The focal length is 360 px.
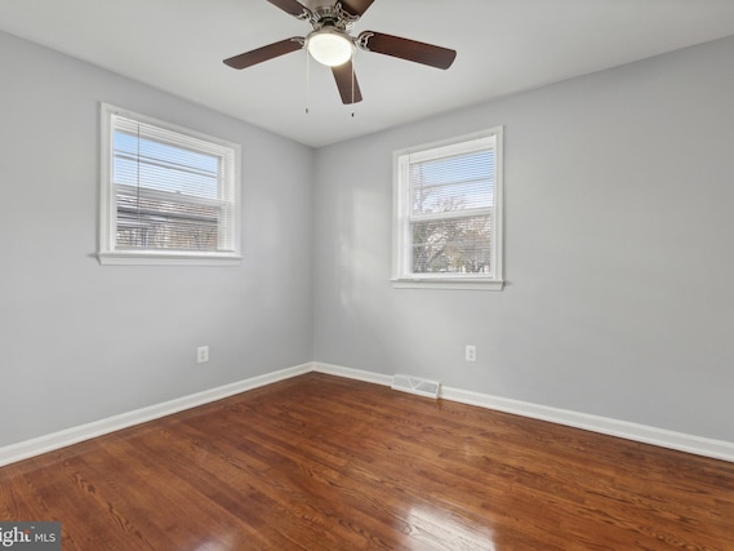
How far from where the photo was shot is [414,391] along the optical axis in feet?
10.6

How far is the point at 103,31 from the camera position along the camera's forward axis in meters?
2.16

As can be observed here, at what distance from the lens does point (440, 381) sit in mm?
3149

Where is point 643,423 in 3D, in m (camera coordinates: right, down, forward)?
(1.78, 0.96, 2.26)

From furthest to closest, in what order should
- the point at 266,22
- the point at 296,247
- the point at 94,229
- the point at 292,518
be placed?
the point at 296,247
the point at 94,229
the point at 266,22
the point at 292,518

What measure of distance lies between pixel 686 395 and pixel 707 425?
0.62 feet

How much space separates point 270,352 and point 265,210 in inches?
54.7

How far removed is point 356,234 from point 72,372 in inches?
95.8

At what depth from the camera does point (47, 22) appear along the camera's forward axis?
2095 millimetres

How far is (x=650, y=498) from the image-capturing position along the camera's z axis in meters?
1.69

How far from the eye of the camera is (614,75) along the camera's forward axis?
236 centimetres

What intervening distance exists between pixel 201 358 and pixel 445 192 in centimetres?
251

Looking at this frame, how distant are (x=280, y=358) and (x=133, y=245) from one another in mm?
1672

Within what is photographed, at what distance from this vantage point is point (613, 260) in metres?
2.37

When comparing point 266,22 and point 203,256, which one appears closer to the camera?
point 266,22

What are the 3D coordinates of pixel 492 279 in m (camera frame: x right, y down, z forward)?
(1.01, 0.03, 2.87)

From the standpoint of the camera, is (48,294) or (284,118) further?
(284,118)

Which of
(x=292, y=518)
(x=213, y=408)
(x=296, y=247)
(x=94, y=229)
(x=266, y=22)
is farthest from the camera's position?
(x=296, y=247)

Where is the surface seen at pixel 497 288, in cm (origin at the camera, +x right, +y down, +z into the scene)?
(104, 10, 284)

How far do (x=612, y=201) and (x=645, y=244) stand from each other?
0.35 m

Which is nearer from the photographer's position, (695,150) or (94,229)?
(695,150)

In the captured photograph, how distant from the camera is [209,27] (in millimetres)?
2110

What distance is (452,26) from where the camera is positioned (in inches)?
79.5
